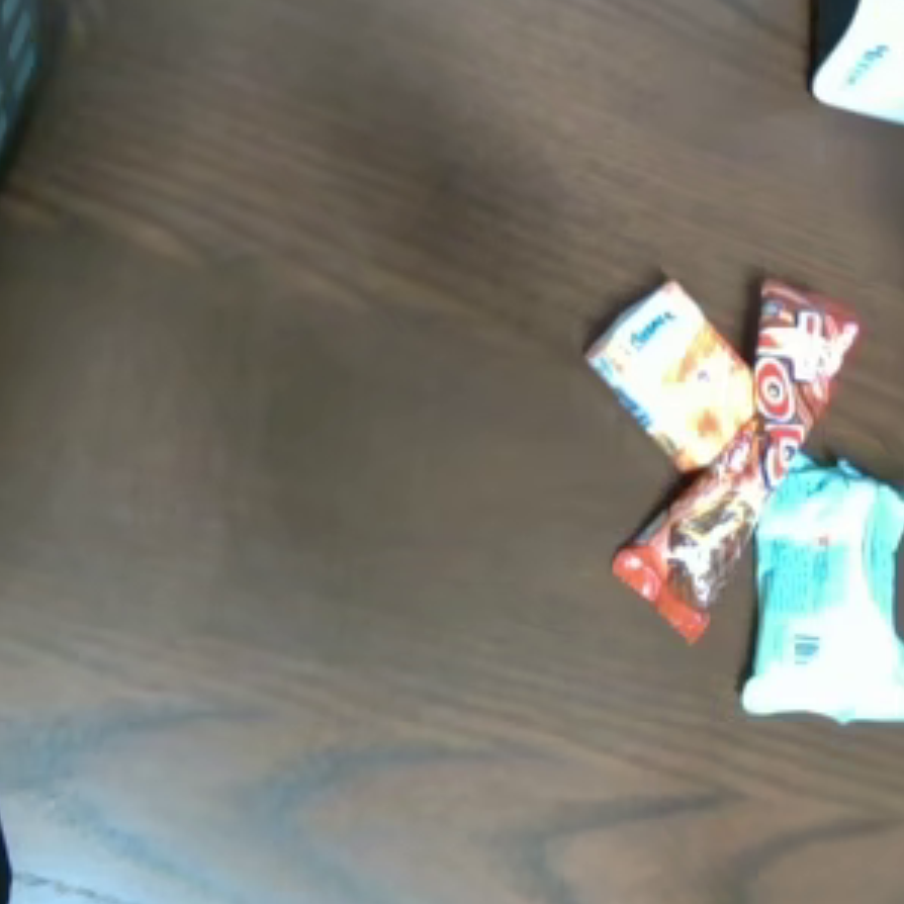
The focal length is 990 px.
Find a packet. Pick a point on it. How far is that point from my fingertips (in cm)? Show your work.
Where the fingertips would meet: at (462, 841), depth ≈ 9.5 cm
Packet: at (835, 668), depth ≈ 43.2 cm
Ahead = object depth − fingertip depth = 43.2 − 9.5 = 33.7 cm
Right of the fingertips ≈ 16.0 cm
Down from the fingertips ≈ 4.4 cm
Total distance = √(ahead² + right² + down²) = √(33.7² + 16.0² + 4.4²) = 37.6 cm
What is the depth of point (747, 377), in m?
0.445
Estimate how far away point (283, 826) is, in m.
0.395
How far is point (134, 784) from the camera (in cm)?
38.5
